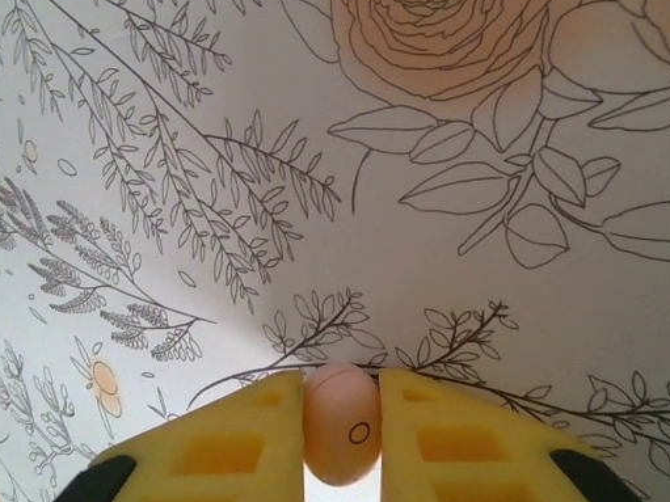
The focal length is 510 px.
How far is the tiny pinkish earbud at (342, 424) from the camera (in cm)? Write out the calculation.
True size ≈ 2.2 cm
Opposite edges: (342, 363), (342, 486)
Size in pixels = 486 − 363 = 123 px
Distance from the camera = focal length × true size / size in pixels = 510 × 2.2 / 123 = 9.1 cm
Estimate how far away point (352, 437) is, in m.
0.089
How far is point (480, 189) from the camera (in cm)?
7.8
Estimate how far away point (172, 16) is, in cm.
10.3
